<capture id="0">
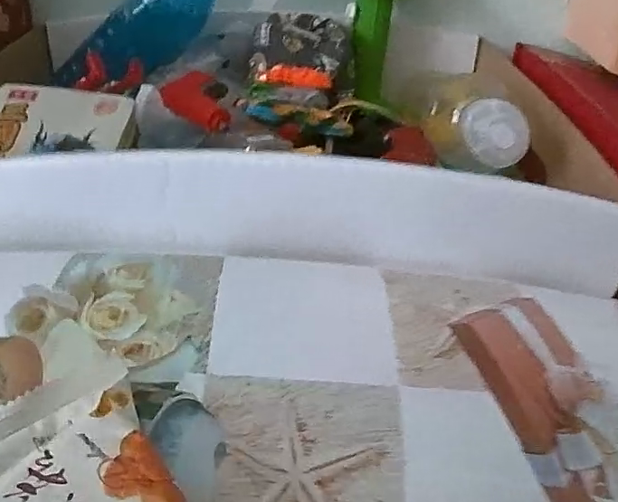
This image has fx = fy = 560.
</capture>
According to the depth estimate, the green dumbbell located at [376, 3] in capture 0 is 43.3 centimeters from the camera.
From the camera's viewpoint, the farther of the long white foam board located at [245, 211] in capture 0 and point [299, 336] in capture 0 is the long white foam board located at [245, 211] in capture 0.
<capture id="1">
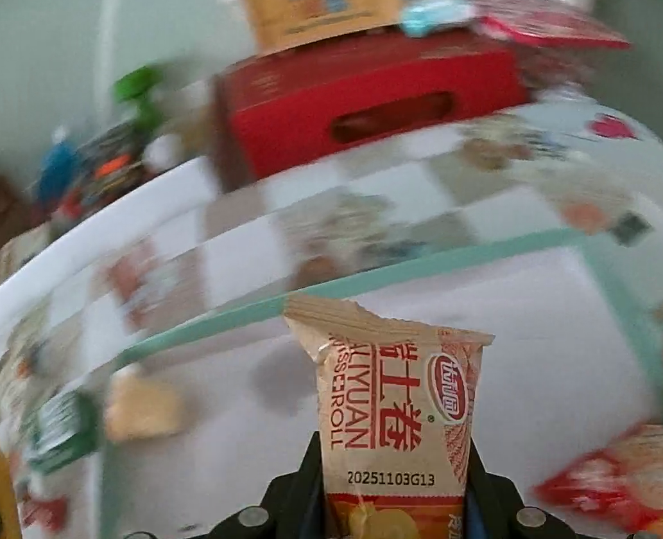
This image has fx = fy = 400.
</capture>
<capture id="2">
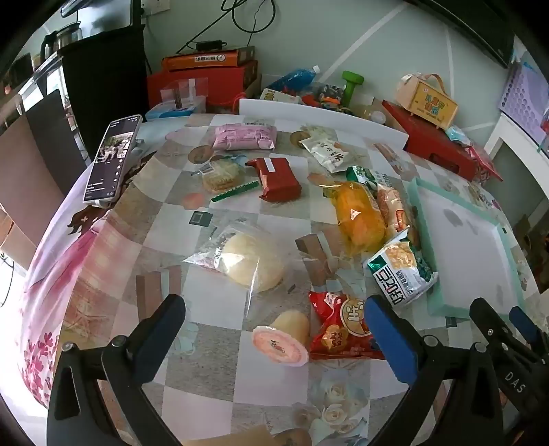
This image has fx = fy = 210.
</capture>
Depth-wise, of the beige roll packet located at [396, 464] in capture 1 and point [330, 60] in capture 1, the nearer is the beige roll packet located at [396, 464] in capture 1.
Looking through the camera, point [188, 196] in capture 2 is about 25.3 centimeters away.
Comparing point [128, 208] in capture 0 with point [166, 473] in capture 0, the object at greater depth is point [128, 208] in capture 0.
